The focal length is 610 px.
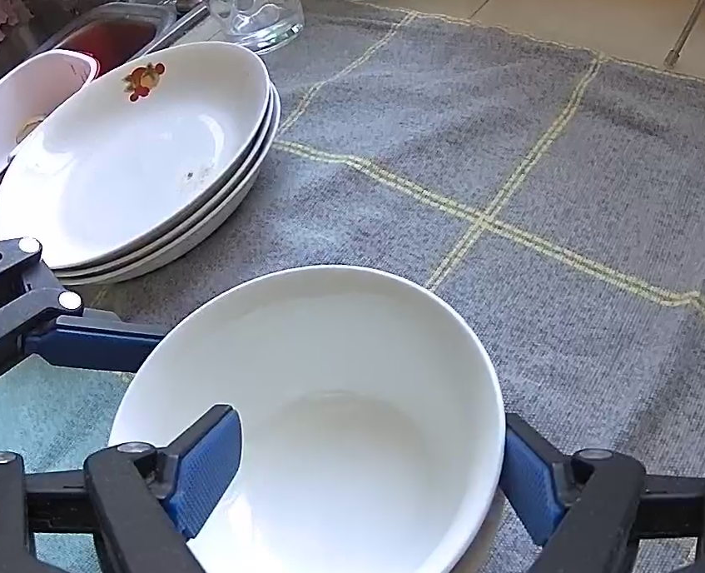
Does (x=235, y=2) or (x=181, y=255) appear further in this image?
(x=235, y=2)

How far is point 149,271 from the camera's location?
29.8cm

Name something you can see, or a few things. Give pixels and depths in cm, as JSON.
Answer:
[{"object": "grey checked cloth", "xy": [638, 206], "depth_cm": 26.6}, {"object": "white bowl", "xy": [355, 373], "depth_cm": 16.3}]

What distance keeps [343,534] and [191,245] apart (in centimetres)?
19.1

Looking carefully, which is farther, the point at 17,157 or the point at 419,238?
the point at 17,157

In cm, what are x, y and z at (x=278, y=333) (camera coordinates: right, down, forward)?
(-2.0, 1.3, 16.8)

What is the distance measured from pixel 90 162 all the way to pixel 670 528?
0.388 m

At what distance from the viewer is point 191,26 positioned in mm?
505

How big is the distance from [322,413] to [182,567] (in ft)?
0.344

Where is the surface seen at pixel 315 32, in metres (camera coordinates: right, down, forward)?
(-0.029, -0.188, 0.434)

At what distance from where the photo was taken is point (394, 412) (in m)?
0.157

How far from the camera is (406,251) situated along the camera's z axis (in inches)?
11.26

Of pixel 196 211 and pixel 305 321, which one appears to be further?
pixel 196 211

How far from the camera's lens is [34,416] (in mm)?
280

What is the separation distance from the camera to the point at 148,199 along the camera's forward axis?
1.152ft

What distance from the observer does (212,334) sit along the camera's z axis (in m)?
0.167

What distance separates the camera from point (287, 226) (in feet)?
1.017

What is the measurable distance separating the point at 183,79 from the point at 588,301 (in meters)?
0.286
